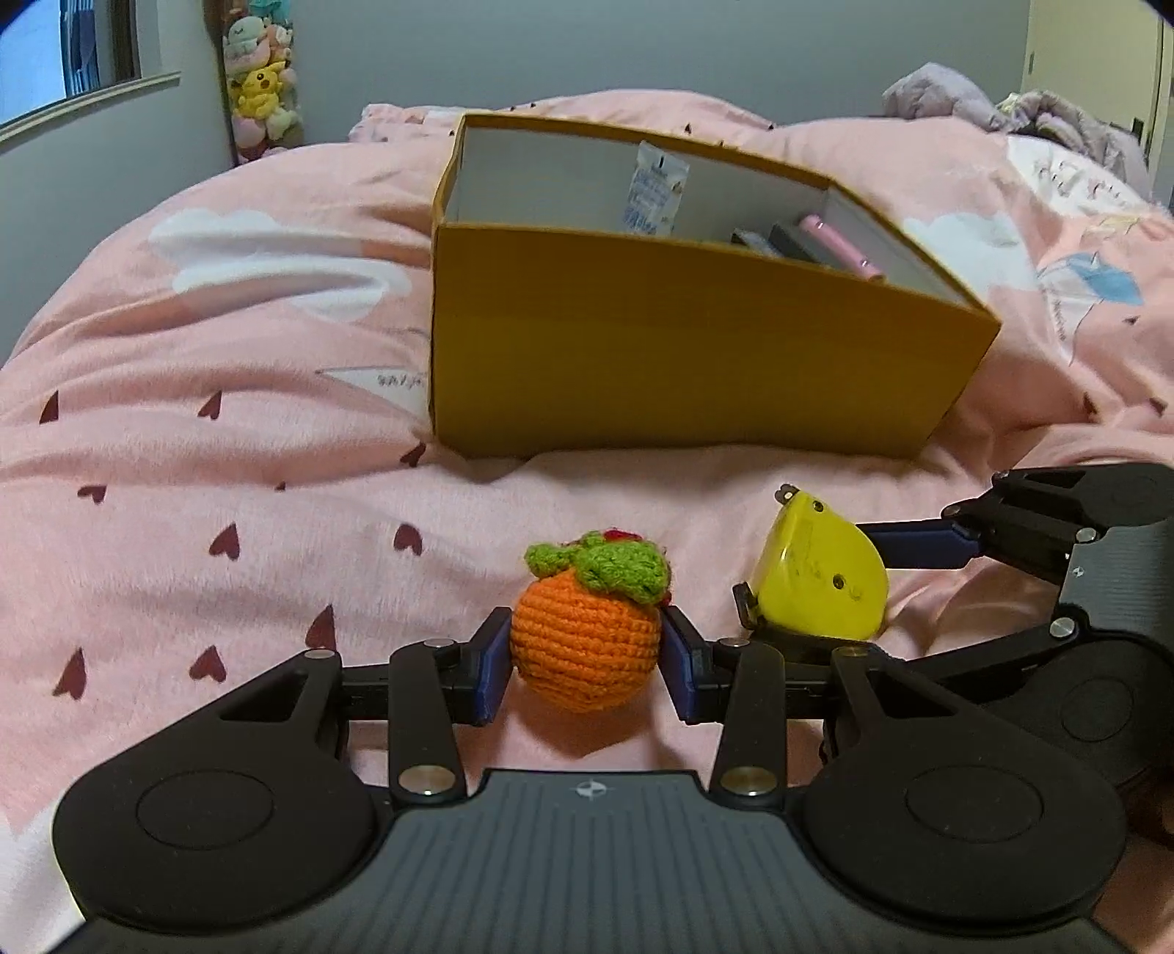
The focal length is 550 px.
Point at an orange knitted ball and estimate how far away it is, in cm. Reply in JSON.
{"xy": [585, 650], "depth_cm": 12.5}
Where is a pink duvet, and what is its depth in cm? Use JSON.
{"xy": [213, 505], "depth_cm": 13.5}
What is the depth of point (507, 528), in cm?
19.6
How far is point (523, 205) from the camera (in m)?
0.353
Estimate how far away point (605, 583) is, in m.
0.129
